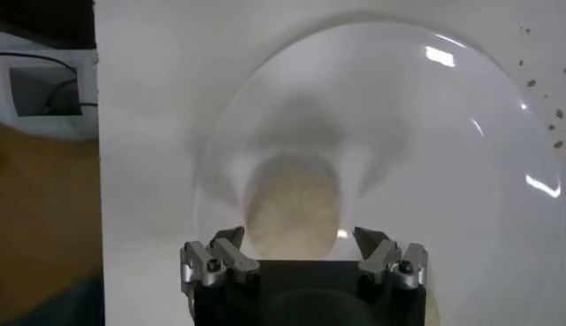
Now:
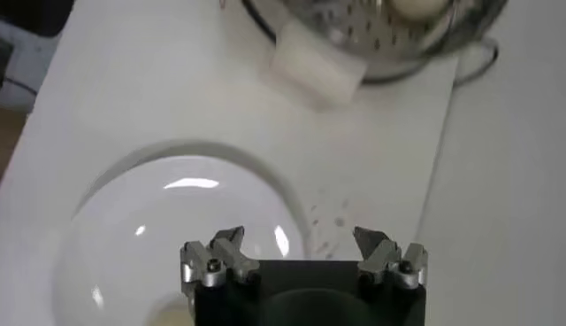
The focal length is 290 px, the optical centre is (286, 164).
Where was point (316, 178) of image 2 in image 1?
[513, 20]
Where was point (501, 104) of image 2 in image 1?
out of view
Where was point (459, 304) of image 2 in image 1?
out of view
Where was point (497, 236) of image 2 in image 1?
out of view
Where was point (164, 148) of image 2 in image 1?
[276, 49]
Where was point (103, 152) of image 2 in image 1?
[199, 83]
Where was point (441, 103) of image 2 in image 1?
out of view
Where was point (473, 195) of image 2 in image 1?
out of view
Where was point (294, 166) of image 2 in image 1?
[471, 12]
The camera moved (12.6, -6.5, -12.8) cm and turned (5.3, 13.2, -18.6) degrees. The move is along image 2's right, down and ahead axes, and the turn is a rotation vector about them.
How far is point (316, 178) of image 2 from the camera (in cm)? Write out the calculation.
Match in image 1: (513, 20)
Lens distortion: small
With the camera's turn undone = (513, 20) rotated by (-5.3, -13.2, 18.6) degrees = (440, 125)
Parallax in x = 440 - 316 = 124 px
Pixels from centre = 440 - 286 = 154 px
Depth = (focal length * move right - pixels from centre * move ahead) / parallax = (290 * 12.6 - 154 * (-12.8)) / 124 = (3654 - (-1971.2)) / 124 = 5625.2 / 124 = 45.4 cm
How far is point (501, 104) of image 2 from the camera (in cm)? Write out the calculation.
Match in image 1: out of view, so can't triangulate
Depth ~ 43.1 cm
